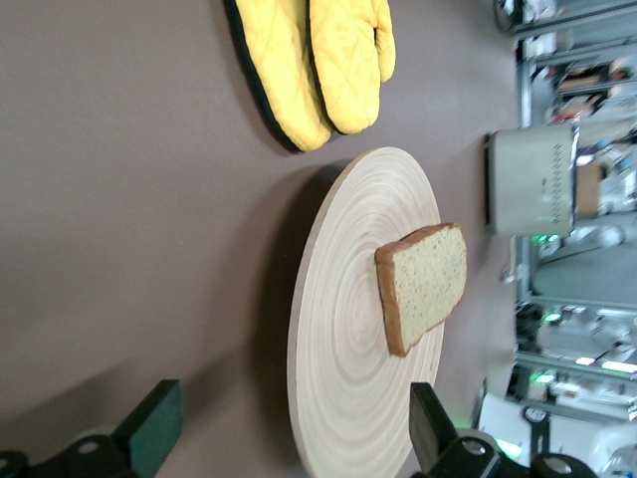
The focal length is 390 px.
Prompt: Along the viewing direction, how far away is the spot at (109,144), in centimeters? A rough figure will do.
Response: Along the camera's viewing axis, the spot at (109,144) is 17 centimeters out.

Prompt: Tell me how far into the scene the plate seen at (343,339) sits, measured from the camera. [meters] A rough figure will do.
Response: The range from the camera to the plate seen at (343,339) is 0.32 meters.

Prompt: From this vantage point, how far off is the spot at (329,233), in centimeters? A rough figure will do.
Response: The distance between the lens and the spot at (329,233) is 27 centimeters.

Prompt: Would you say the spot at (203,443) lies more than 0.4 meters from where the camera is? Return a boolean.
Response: false

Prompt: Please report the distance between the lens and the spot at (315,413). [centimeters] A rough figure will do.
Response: Relative to the camera, the spot at (315,413) sits at a depth of 26 centimeters.

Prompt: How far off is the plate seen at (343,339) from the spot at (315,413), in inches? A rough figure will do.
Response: The estimated distance from the plate seen at (343,339) to the spot at (315,413) is 3 inches.

